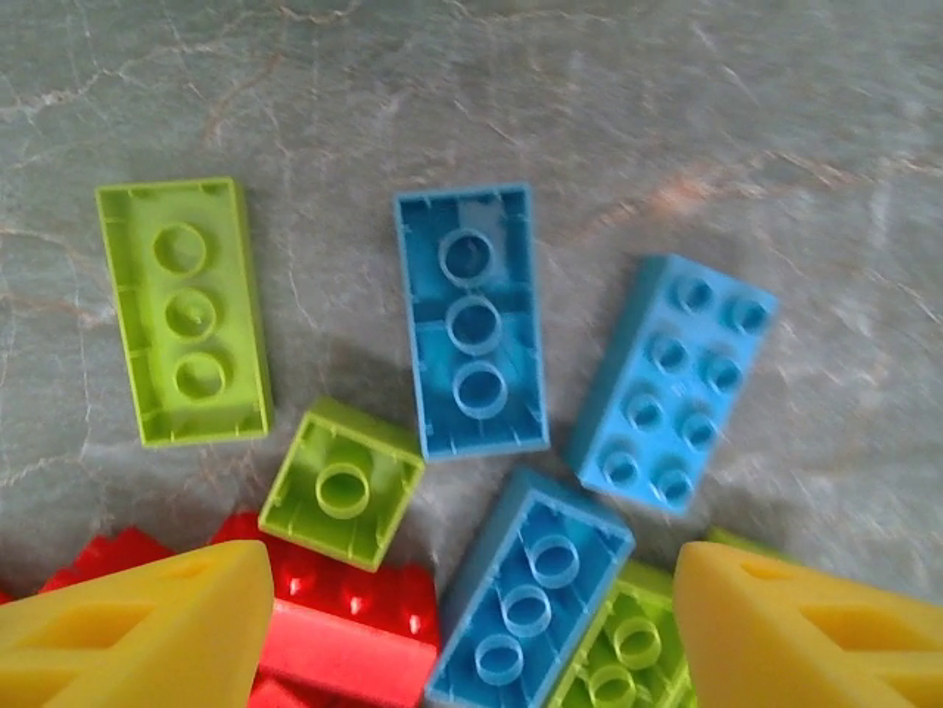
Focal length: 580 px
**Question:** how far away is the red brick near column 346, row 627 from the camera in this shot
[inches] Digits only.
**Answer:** 5.6

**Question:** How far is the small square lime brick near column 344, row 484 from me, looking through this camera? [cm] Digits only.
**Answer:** 14.9

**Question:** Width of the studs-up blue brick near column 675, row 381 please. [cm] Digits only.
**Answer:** 3.6

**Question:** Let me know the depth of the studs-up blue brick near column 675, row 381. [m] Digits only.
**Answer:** 0.150

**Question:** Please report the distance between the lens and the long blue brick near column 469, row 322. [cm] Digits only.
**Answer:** 14.2

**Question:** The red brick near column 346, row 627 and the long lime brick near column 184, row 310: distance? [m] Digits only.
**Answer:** 0.089

